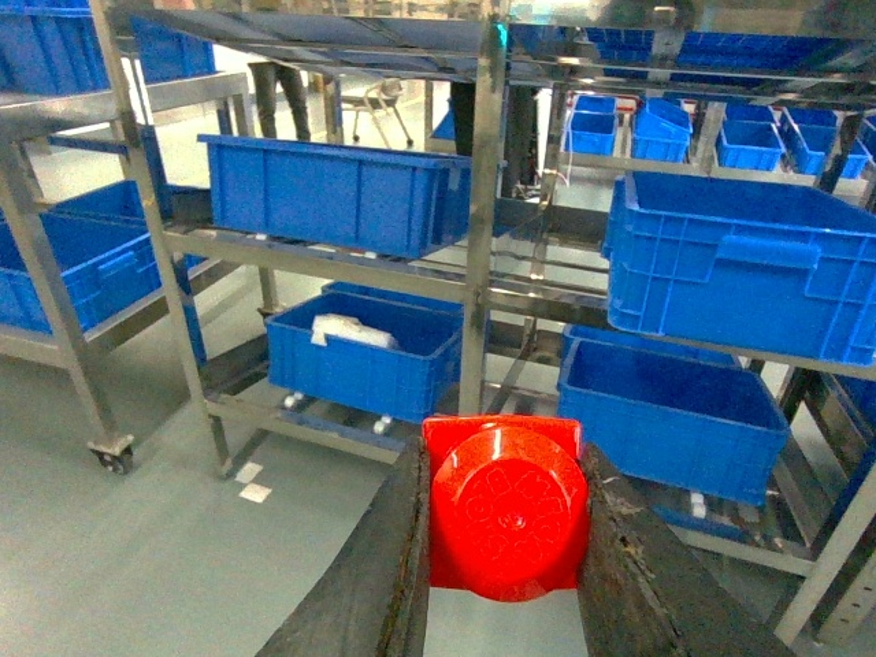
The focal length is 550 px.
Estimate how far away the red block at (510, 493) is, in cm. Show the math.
True span ≈ 2.7 cm
Edges: (510, 426), (510, 601)
Span in pixels = 601 - 426 = 175 px
Depth = focal length · true span / span in pixels = 550 · 2.7 / 175 = 8.5 cm
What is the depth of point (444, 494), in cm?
8.6
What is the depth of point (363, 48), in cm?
102.3
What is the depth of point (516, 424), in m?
0.093
